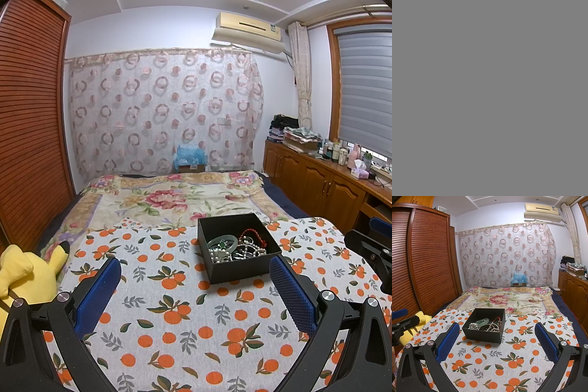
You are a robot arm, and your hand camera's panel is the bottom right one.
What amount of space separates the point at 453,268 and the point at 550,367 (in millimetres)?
1560

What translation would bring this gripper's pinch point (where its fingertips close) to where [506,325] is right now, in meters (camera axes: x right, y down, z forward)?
(0.051, 0.084, 0.220)

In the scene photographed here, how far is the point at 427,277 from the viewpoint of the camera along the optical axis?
90.1cm

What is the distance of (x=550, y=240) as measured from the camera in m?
1.493

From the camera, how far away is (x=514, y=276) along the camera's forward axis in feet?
6.832

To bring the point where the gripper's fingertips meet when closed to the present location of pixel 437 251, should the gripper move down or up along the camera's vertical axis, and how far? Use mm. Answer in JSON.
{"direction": "up", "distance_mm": 611}

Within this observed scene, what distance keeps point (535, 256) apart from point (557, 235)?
85.3cm

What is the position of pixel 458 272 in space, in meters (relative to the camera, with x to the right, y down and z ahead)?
(-0.835, -0.555, 2.301)

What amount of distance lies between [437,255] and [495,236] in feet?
4.629

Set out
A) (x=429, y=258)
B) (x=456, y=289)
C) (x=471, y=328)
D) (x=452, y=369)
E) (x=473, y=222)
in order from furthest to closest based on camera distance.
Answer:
(x=473, y=222), (x=456, y=289), (x=429, y=258), (x=471, y=328), (x=452, y=369)

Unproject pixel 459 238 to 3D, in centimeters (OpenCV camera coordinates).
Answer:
(-81.9, -144.5, 205.3)

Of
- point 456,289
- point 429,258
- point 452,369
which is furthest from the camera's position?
point 456,289

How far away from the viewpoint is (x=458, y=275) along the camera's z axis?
230.9 centimetres

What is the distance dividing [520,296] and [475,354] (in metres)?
1.083

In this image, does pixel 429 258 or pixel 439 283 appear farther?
pixel 439 283

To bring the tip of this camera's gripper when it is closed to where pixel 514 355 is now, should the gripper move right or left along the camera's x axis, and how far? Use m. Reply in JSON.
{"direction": "right", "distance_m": 0.058}

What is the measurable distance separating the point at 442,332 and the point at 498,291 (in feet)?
3.862

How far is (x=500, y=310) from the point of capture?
364 millimetres

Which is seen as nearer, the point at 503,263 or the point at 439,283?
the point at 439,283

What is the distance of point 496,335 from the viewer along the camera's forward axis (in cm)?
25.9

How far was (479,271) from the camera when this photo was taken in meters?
2.274

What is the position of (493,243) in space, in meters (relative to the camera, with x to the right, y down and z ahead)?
(0.056, -1.156, 1.932)

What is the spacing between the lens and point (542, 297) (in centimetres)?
110.2

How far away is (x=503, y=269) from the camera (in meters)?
2.107

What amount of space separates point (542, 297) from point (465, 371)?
121.1cm

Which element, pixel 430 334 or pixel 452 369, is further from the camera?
pixel 430 334

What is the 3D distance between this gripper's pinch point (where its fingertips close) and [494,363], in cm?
17.2
